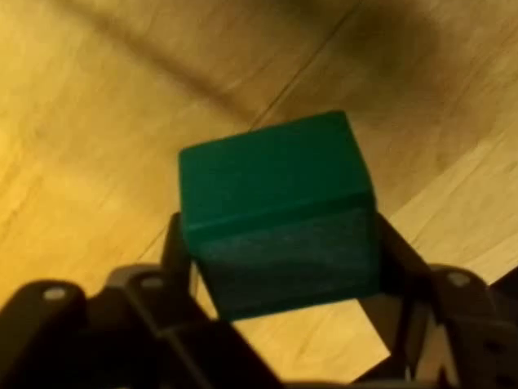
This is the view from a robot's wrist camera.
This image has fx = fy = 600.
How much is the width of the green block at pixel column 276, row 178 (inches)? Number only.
1.7
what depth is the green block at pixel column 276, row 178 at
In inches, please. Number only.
5.7
